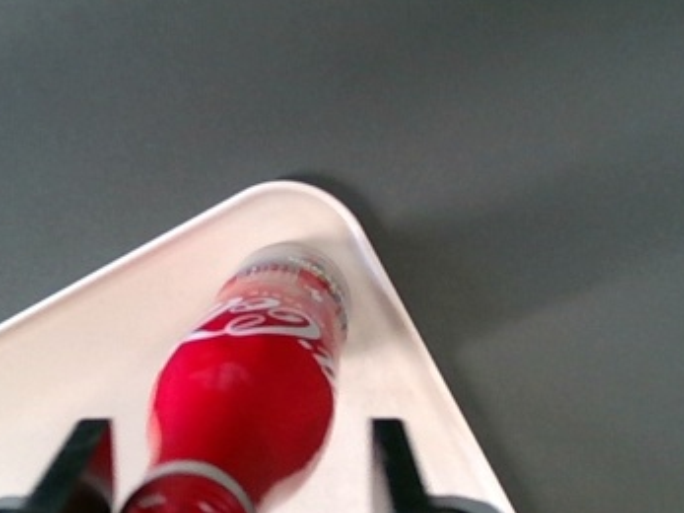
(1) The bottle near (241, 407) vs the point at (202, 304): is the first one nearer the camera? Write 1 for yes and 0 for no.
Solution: 1
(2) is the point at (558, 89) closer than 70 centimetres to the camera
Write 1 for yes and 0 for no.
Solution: 1
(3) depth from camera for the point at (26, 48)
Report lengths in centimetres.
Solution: The camera is 30.6 centimetres from the point at (26, 48).
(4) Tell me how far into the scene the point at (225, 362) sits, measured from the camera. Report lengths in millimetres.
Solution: About 183 millimetres.
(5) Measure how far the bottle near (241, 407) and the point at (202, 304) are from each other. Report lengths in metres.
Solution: 0.157 metres or so.
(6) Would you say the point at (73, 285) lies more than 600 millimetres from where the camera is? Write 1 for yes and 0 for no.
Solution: 0
